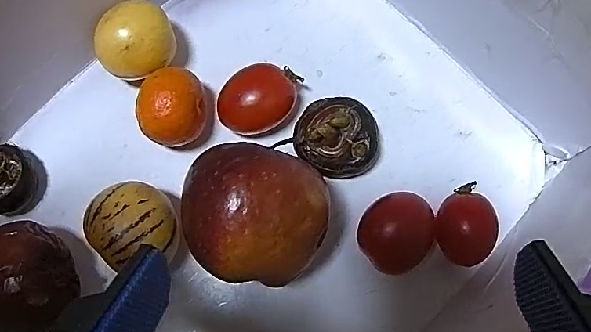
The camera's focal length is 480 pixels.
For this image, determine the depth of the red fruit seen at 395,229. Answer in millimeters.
It's 216 mm away.
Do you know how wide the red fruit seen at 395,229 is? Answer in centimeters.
About 3.8 cm.
